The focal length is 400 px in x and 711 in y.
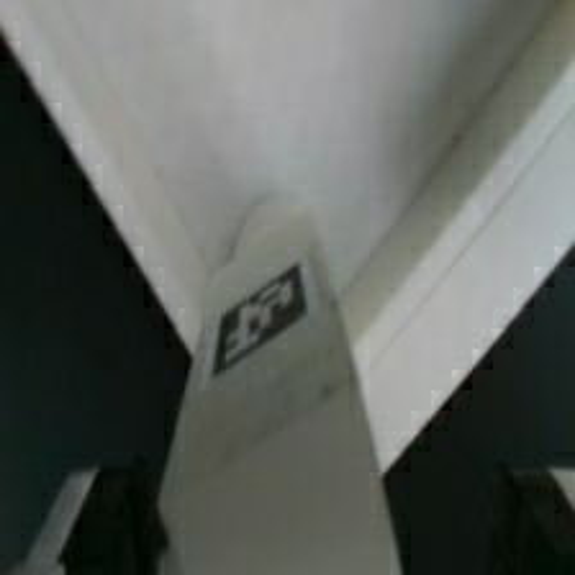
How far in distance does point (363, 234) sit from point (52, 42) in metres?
0.101

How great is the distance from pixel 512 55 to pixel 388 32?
0.042m

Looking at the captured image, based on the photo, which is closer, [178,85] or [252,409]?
[252,409]

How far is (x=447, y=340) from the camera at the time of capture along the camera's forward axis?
125mm

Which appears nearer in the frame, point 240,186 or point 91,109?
point 91,109

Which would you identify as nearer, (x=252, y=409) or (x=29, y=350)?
(x=252, y=409)

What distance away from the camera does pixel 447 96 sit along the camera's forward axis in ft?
0.453

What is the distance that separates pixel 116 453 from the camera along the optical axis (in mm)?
158

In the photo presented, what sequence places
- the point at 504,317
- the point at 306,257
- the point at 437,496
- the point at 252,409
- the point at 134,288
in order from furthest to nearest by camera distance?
the point at 437,496, the point at 134,288, the point at 504,317, the point at 306,257, the point at 252,409

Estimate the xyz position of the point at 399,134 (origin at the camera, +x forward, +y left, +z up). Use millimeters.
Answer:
(140, -37, 29)

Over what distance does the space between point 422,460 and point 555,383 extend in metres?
0.056

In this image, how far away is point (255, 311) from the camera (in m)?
0.089

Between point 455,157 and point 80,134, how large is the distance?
0.115 meters

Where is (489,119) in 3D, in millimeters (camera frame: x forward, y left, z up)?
(132, -64, 30)

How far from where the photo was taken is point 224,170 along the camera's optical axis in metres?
0.138

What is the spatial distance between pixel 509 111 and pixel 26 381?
0.174 m

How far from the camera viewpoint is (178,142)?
0.446ft

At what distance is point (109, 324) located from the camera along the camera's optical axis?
14.8 centimetres

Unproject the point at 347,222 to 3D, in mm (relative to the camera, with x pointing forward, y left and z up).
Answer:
(144, -20, 12)

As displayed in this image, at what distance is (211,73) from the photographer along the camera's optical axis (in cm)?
13.3

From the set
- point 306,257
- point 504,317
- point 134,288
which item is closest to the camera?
point 306,257

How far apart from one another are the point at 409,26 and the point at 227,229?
7.2cm

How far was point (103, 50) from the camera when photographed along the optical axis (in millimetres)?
130
